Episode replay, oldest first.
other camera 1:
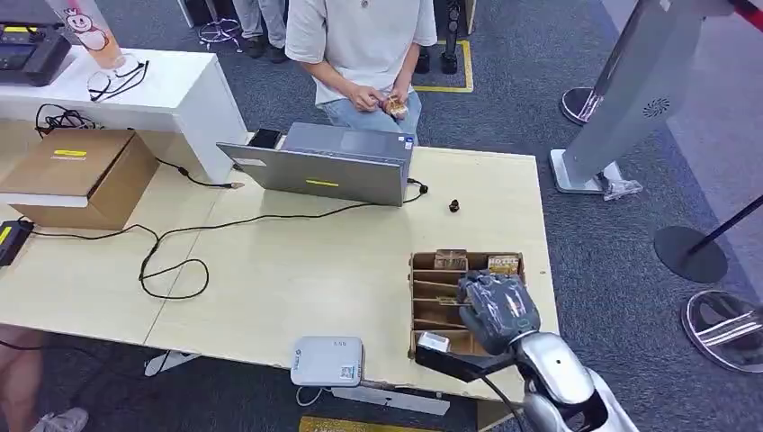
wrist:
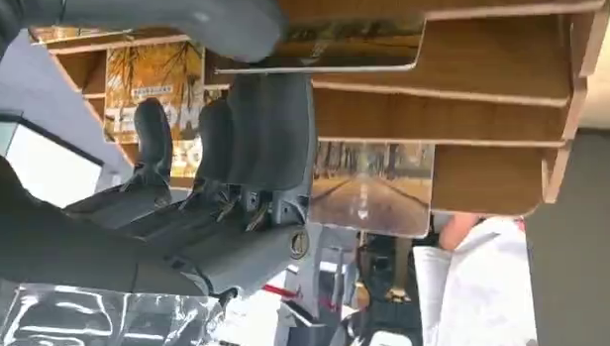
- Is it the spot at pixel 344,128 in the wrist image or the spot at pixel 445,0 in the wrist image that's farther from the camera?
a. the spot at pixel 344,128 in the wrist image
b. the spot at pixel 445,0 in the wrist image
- a
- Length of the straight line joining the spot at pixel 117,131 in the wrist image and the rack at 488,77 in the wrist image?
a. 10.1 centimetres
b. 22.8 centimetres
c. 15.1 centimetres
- c
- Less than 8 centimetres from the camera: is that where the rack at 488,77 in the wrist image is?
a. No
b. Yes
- a
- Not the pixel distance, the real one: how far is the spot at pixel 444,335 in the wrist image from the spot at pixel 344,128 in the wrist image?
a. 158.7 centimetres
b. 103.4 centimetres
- b
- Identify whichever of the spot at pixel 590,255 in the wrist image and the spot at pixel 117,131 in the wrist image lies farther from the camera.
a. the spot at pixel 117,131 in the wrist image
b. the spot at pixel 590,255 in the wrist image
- b
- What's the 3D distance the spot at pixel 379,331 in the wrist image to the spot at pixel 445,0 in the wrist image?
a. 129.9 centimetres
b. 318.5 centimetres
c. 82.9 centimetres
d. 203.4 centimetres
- d
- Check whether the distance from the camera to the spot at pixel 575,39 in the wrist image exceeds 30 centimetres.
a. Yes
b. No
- b
